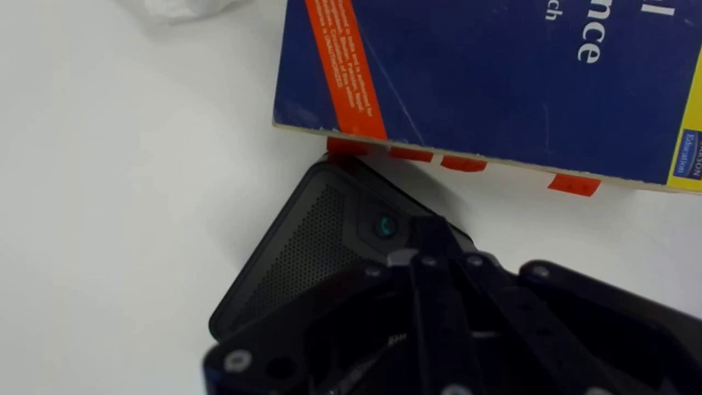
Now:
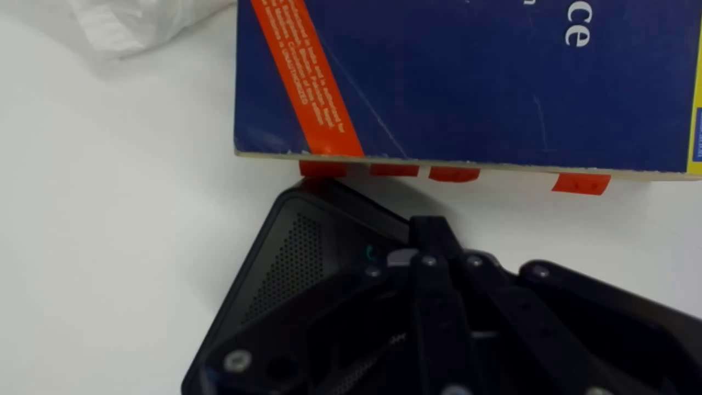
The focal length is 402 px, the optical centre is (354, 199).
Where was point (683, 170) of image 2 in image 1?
[664, 182]
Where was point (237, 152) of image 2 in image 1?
[274, 124]
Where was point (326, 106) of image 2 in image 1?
[358, 91]
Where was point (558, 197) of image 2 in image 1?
[552, 195]
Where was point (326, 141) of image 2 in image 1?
[354, 122]
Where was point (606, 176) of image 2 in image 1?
[597, 181]
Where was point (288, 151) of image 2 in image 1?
[320, 128]
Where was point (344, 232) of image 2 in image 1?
[363, 204]
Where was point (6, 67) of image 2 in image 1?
[65, 20]
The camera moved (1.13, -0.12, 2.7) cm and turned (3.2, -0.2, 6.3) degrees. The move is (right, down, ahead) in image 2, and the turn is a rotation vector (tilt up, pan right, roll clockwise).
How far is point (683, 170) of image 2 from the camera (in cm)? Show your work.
Match in image 1: (664, 182)
Lens distortion: small
Corrected for the turn = (664, 182) rotated by (-3.2, 0.2, -6.3) degrees = (663, 170)
Disparity in x = 663 - 683 = -20 px
Pixels from centre = 663 - 354 = 309 px
Depth = (focal length · move right - pixels from centre · move ahead) / disparity = (402 · 1.13 - 309 · 2.7) / (-20) = (454.26 - 834.3) / (-20) = -380.04 / (-20) = 19.0 cm
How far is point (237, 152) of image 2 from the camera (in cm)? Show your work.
Match in image 1: (274, 124)
Lens distortion: small
Corrected for the turn = (274, 124) rotated by (-3.2, 0.2, -6.3) degrees = (270, 156)
Disparity in x = 270 - 237 = 33 px
Pixels from centre = 270 - 354 = -84 px
Depth = (focal length · move right - pixels from centre · move ahead) / disparity = (402 · 1.13 - (-84) · 2.7) / 33 = (454.26 - (-226.8)) / 33 = 681.06 / 33 = 20.6 cm
